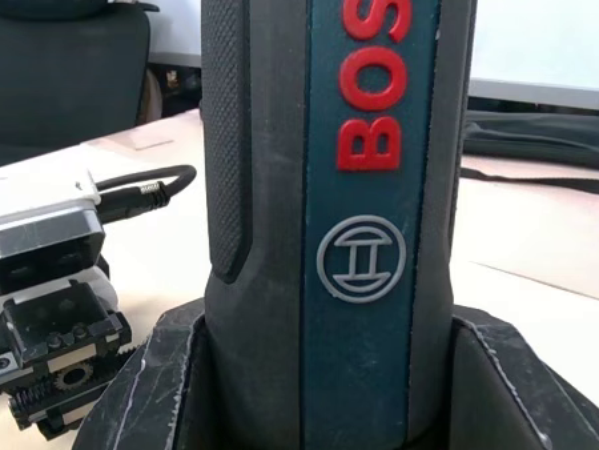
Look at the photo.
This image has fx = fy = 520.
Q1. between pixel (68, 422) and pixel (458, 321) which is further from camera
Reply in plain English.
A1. Of pixel (68, 422) and pixel (458, 321), the one sitting further away is pixel (68, 422).

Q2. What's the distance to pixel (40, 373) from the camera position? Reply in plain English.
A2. In this image, the depth of pixel (40, 373) is roughly 18.0 cm.

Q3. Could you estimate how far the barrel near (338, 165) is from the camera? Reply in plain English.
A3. The camera is separated from the barrel near (338, 165) by 6.3 cm.

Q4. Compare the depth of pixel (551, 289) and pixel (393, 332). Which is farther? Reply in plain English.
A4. For pixel (551, 289) versus pixel (393, 332), the deeper object is pixel (551, 289).

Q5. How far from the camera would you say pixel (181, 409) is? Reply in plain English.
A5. Along the camera's viewing axis, pixel (181, 409) is 6.0 cm out.

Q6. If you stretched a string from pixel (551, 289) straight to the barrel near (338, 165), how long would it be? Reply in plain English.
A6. Taking depth into account, pixel (551, 289) and the barrel near (338, 165) are 32.0 cm apart.

